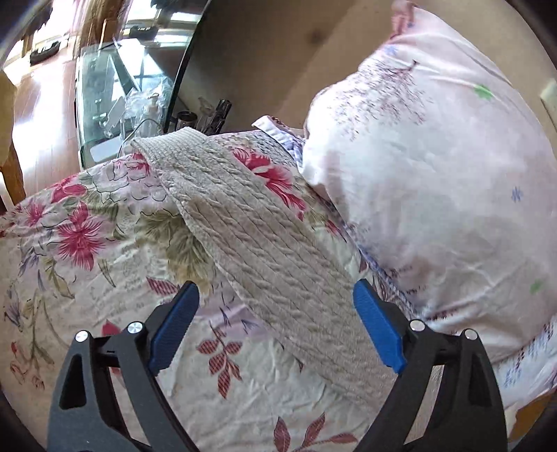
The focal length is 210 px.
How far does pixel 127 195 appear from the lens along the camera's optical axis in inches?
5.43

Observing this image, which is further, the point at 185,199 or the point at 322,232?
the point at 322,232

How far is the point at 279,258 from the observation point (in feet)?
0.60

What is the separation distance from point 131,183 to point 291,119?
37.6 centimetres

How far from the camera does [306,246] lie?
0.675ft

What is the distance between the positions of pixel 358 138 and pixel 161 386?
264 millimetres

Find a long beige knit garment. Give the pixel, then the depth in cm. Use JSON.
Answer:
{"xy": [265, 250], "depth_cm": 18.1}

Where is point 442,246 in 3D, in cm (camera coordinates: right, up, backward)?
(17.0, -1.9, -17.1)

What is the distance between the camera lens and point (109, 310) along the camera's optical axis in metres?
0.10

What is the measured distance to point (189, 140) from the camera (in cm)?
20.7

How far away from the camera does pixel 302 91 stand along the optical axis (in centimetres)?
37.1

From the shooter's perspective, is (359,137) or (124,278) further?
(359,137)

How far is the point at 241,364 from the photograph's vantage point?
12.7 cm

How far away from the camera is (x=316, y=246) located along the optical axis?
0.701ft

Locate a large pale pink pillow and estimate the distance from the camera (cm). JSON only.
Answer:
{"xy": [435, 174], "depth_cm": 15.7}

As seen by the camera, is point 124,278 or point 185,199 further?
point 185,199

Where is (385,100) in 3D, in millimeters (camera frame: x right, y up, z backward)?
(108, 129, -167)

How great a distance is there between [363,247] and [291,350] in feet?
0.50

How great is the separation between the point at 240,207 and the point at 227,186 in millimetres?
26

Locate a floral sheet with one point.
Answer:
[80,243]
